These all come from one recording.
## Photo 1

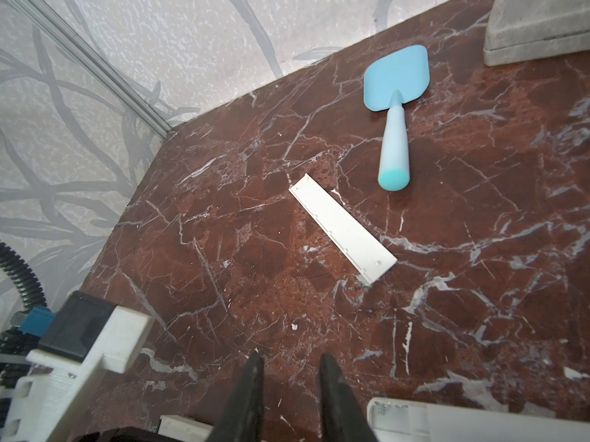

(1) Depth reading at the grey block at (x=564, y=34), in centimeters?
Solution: 21.6 centimeters
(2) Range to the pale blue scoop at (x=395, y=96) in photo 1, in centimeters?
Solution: 28.9 centimeters
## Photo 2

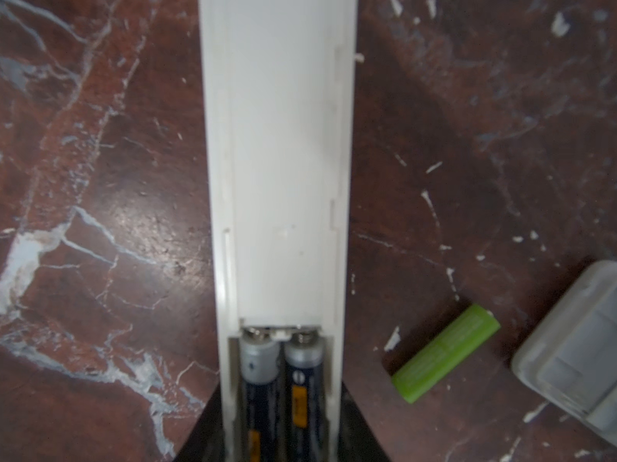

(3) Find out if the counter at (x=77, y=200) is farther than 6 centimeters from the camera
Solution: Yes
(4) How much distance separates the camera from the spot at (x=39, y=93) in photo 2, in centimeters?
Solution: 7.3 centimeters
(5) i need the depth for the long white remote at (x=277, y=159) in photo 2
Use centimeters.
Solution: 5.5 centimeters
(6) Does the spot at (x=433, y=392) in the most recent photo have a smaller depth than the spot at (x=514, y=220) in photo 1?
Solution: Yes
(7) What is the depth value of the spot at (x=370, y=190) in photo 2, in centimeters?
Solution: 9.5 centimeters
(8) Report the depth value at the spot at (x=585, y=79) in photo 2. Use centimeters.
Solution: 9.9 centimeters
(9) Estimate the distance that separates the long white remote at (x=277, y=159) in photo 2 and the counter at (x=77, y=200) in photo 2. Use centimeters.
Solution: 7.7 centimeters
